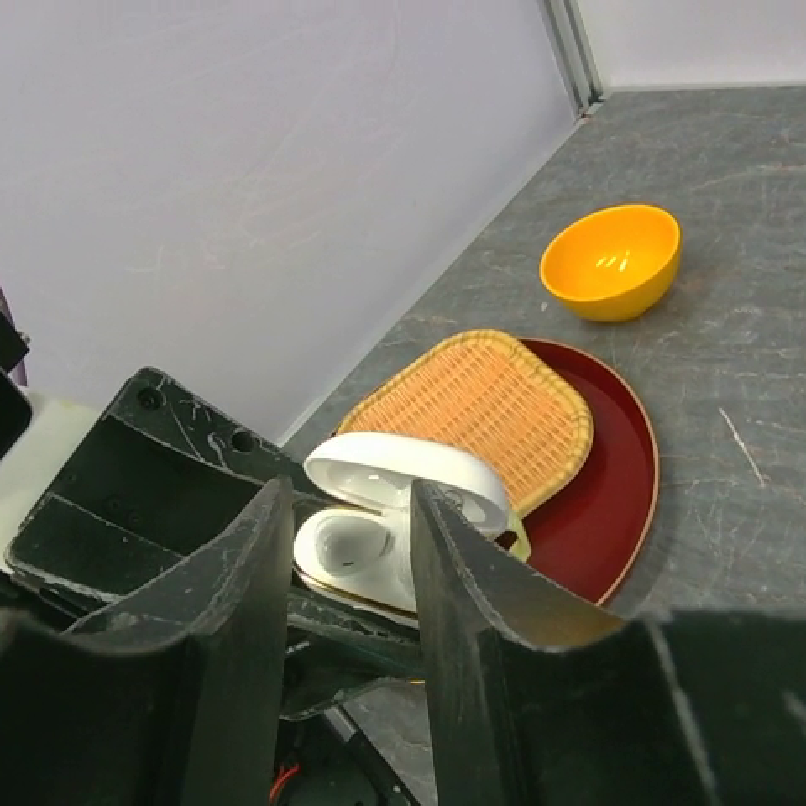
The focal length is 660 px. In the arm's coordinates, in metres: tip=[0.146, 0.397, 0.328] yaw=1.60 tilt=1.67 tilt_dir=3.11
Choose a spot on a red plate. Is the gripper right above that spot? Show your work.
Red plate: pixel (617, 489)
Going straight down, the gripper lands: below the picture
Gap right in the picture ~ 0.040 m
Gap up in the picture ~ 0.198 m
Picture right, in the arm's axes = (cos(yaw), sin(yaw)) = (cos(1.60), sin(1.60)) = (-0.029, 1.000)
Picture up, in the arm's axes = (-sin(yaw), cos(yaw)) = (-1.000, -0.029)
Move = gap right * picture right + gap up * picture up = 0.040 * (-0.029, 1.000) + 0.198 * (-1.000, -0.029) = (-0.199, 0.034) m
Goal = tip + move = (0.146, 0.397) + (-0.199, 0.034) = (-0.053, 0.431) m
Distance to move = sqrt((-0.199)**2 + 0.034**2) = 0.202 m
Lined up (within 0.02 m)? 0.202 >= 0.02, so no
